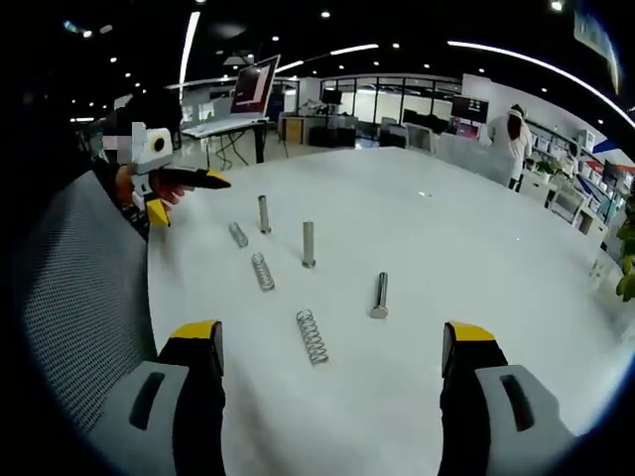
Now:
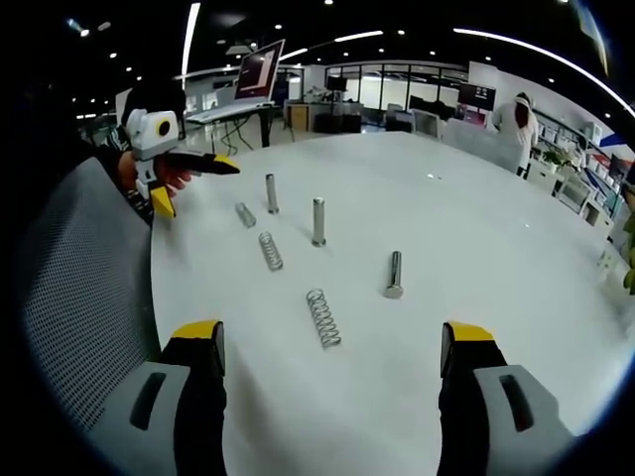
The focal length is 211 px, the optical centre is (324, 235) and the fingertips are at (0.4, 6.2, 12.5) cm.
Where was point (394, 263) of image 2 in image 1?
[380, 284]
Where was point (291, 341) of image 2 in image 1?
[281, 359]
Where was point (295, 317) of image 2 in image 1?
[285, 336]
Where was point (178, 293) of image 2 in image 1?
[173, 305]
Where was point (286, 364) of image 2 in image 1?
[277, 380]
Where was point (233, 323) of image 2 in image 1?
[228, 337]
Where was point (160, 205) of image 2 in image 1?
[155, 216]
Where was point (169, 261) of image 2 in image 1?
[163, 273]
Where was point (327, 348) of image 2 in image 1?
[316, 365]
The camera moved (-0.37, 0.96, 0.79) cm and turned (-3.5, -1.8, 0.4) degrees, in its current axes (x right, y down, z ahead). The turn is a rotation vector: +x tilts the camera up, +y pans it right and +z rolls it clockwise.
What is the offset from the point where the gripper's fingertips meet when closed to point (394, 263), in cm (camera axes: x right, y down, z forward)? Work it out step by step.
In image 1: (380, 284)
Lens distortion: small
With the camera's turn undone = (380, 284) rotated by (3.5, 1.8, -0.4) degrees = (387, 271)
Shift in y = 271 - 263 = 8 px, too small to triangulate
Estimated depth ≈ 21.6 cm
Right of the camera ≈ 7.4 cm
Down from the camera ≈ 2.9 cm
Offset = (right, down, depth) - fingertips = (7.4, 2.9, 21.6) - (0.4, 6.2, 12.5) = (7.0, -3.3, 9.1) cm
Between the fingers? no
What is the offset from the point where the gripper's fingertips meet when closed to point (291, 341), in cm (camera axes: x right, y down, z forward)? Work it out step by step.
In image 1: (281, 359)
Lens distortion: too large to triangulate
Estimated depth ≈ 15.2 cm
Right of the camera ≈ -2.7 cm
Down from the camera ≈ 8.5 cm
Offset = (right, down, depth) - fingertips = (-2.7, 8.5, 15.2) - (0.4, 6.2, 12.5) = (-3.1, 2.3, 2.7) cm
Between the fingers? no
